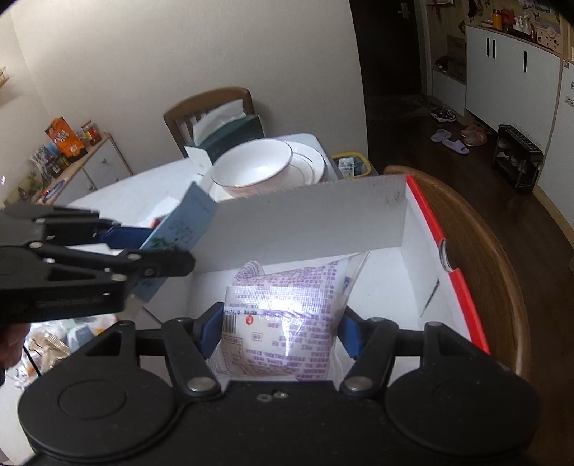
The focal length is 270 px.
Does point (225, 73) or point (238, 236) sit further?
point (225, 73)

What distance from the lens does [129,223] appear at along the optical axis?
49.6cm

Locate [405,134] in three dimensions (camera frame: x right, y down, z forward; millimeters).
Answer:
(1001, -896, 1879)

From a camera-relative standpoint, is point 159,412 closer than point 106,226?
Yes

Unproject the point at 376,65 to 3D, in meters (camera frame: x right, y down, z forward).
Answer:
(0.962, -1.839, 2.160)

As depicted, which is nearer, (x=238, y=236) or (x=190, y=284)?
(x=238, y=236)

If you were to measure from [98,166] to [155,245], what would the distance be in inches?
49.32

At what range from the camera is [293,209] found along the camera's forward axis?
273 mm

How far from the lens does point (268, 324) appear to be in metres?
0.114

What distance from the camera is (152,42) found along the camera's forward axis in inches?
32.47

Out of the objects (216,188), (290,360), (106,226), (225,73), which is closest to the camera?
(290,360)

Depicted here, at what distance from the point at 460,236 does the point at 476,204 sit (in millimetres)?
1370

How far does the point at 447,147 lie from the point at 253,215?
6.647 feet

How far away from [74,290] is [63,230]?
79mm

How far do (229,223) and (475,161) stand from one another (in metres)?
1.995

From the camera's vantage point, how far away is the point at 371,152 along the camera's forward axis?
180.7 cm

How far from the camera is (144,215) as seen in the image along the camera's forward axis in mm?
501

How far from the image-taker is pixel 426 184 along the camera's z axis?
336 mm

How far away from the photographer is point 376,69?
2191 millimetres

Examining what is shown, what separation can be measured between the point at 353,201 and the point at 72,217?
0.829 ft

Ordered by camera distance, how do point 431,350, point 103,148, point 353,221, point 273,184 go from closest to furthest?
point 431,350 → point 353,221 → point 273,184 → point 103,148

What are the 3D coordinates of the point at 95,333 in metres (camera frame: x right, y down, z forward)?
(-0.243, 0.116, 0.273)

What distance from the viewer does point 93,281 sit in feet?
0.330
